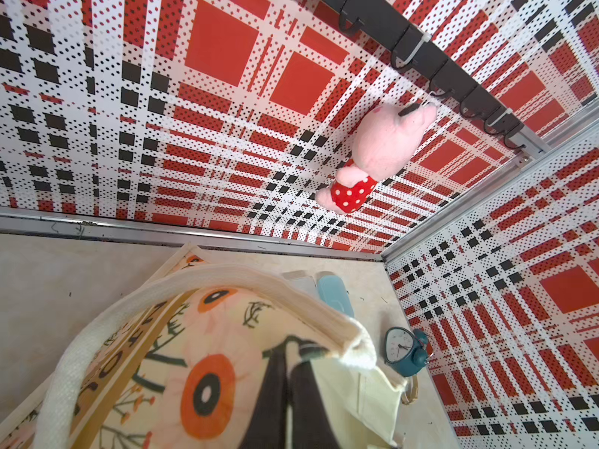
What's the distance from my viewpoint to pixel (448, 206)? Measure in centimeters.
73.2 centimeters.

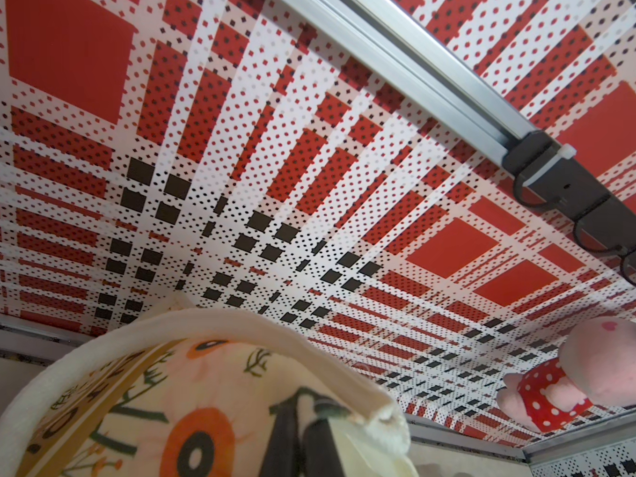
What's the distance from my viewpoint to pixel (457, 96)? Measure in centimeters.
21.1 centimeters.

